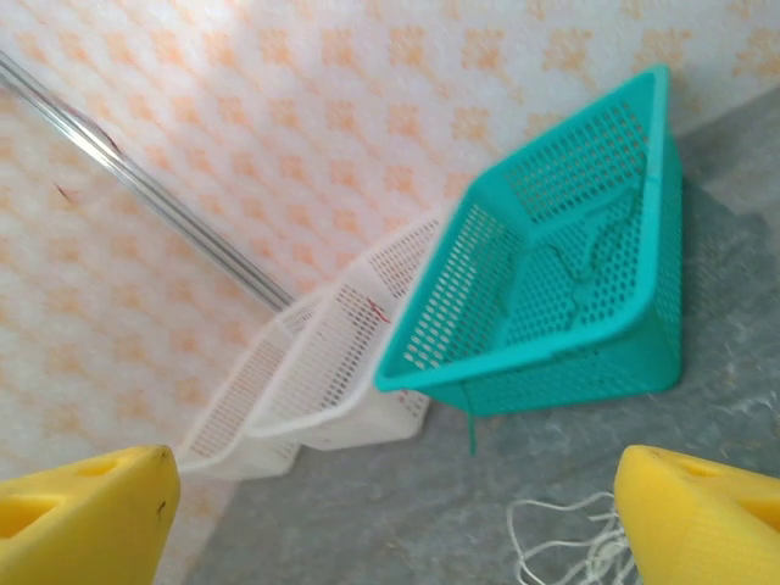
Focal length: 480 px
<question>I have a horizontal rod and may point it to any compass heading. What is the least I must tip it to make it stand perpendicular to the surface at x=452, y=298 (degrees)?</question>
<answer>12</answer>
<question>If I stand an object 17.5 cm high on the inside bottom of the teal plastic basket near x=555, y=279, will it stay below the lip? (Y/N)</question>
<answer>N.</answer>
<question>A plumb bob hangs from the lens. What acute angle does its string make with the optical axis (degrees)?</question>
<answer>71</answer>
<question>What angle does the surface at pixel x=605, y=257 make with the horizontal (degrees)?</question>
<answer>1</answer>
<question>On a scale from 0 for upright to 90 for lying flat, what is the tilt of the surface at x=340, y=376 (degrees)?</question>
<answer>13</answer>
